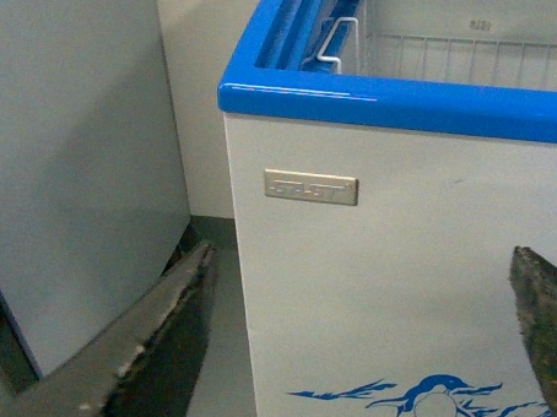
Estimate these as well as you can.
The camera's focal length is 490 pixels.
how much to move the arm left or right and up or down so it lines up with the penguin graphic at x=428, y=409
Answer in cm. No need to be exact.
right by 10 centimetres and down by 38 centimetres
How much does the wrist need to advance for the fingertips to be even with the penguin graphic at x=428, y=409? Answer in cm. No need to be exact.
21 centimetres
